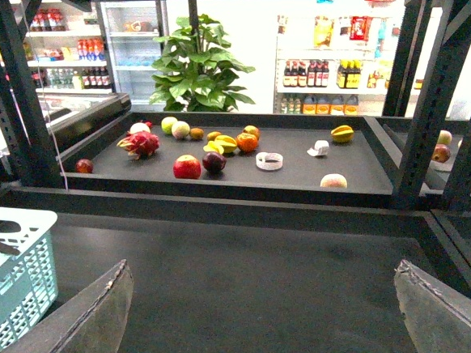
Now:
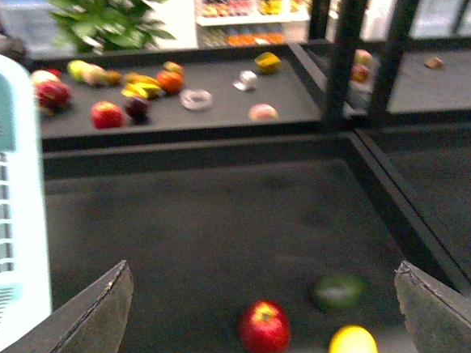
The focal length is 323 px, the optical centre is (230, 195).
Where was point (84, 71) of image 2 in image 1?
[173, 126]
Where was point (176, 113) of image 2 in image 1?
[249, 171]
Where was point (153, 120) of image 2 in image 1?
[227, 175]
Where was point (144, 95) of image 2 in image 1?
[221, 151]
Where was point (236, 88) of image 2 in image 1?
[309, 154]
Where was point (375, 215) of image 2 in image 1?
hidden
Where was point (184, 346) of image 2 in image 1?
out of view
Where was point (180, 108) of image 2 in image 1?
[252, 167]
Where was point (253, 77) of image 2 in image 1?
[326, 145]
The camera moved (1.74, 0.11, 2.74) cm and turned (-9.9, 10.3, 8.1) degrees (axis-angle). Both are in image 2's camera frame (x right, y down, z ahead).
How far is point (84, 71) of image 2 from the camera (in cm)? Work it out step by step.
Match in image 1: (173, 126)
Lens distortion: small
Corrected for the turn = (173, 126) rotated by (9.9, -10.3, -8.1) degrees = (91, 74)
Disparity in x = 91 - 84 = 7 px, too small to triangulate
Depth ≈ 127.4 cm
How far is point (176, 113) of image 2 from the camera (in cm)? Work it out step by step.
Match in image 1: (249, 171)
Lens distortion: small
Corrected for the turn = (249, 171) rotated by (9.9, -10.3, -8.1) degrees = (183, 115)
Disparity in x = 183 - 176 = 7 px, too small to triangulate
Depth ≈ 107.8 cm
